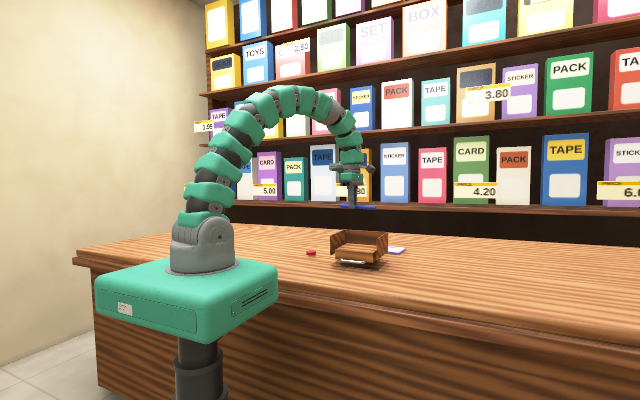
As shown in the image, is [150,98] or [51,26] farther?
[150,98]

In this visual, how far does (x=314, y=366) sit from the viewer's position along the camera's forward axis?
1.126 metres

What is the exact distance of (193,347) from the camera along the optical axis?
796 mm

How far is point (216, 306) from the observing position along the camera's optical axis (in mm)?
640

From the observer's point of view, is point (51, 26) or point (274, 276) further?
point (51, 26)

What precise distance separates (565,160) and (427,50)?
42.87 inches

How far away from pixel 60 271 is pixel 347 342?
2.292 metres

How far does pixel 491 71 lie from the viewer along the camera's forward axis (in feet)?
6.514

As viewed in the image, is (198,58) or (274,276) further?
(198,58)

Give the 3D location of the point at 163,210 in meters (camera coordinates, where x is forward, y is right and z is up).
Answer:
(3.027, -1.480, -0.099)

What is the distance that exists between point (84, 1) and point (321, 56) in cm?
181.2

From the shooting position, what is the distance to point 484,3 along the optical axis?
6.527 feet

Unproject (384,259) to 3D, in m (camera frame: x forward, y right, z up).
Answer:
(1.356, 0.273, -0.252)

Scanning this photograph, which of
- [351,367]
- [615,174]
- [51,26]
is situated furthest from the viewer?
[51,26]

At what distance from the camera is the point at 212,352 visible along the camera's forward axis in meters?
0.825

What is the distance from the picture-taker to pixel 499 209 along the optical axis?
1922 millimetres

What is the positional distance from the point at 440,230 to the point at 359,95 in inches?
49.62

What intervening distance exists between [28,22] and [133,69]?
71.7 centimetres

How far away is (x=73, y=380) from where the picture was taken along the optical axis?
185.7 centimetres

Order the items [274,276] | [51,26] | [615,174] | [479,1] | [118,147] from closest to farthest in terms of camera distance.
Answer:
[274,276]
[615,174]
[479,1]
[51,26]
[118,147]

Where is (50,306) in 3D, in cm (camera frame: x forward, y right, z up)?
(223.1, -187.8, -74.2)

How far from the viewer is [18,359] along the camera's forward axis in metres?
2.078

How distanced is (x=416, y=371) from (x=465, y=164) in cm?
151.5
